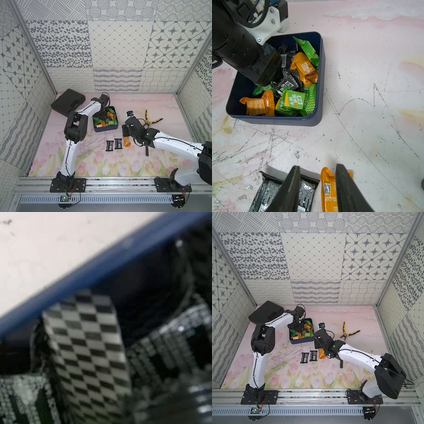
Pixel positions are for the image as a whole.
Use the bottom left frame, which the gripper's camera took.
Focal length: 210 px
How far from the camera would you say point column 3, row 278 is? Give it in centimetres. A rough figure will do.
approx. 9 centimetres
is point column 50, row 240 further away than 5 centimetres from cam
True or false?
true
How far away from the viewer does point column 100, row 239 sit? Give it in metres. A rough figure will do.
approx. 0.08 metres
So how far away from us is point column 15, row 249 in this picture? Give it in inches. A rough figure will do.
approx. 3 inches
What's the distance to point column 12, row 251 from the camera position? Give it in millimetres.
approx. 84 millimetres
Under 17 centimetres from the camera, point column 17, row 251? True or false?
true
